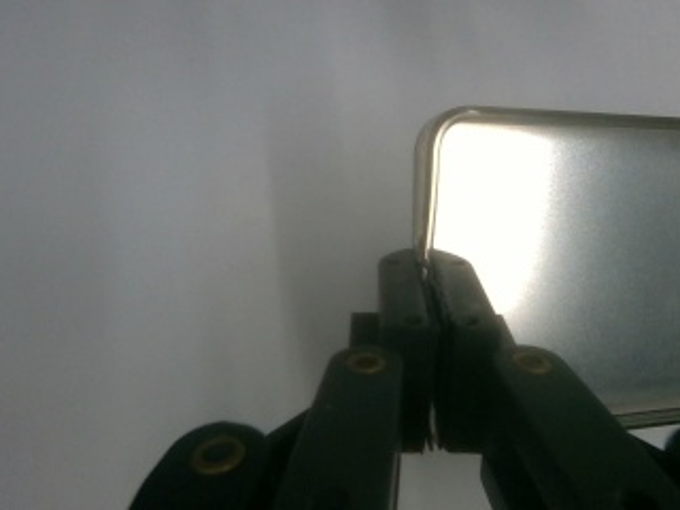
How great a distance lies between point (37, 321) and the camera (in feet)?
0.448

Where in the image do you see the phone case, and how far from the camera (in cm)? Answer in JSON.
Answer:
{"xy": [630, 256], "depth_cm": 11.4}

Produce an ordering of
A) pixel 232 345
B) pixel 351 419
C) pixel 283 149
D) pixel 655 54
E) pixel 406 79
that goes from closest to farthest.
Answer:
pixel 351 419, pixel 232 345, pixel 283 149, pixel 406 79, pixel 655 54

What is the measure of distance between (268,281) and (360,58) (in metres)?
0.099

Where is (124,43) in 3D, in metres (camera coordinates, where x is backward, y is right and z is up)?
(-0.163, -0.073, 0.072)

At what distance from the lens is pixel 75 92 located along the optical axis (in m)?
0.155

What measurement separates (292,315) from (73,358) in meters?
0.063

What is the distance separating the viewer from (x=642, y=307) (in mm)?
118

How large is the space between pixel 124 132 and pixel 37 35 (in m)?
0.042

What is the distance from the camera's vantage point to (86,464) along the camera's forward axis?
13.1 centimetres

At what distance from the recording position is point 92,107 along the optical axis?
0.510ft

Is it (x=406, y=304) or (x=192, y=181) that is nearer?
(x=406, y=304)

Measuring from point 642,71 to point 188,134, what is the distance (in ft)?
0.746

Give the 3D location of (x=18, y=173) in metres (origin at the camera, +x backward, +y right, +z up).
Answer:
(-0.145, -0.095, 0.024)

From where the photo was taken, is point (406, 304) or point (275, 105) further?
point (275, 105)

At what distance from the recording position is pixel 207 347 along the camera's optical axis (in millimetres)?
146

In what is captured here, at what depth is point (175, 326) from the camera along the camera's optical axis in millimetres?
145

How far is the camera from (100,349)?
139 mm
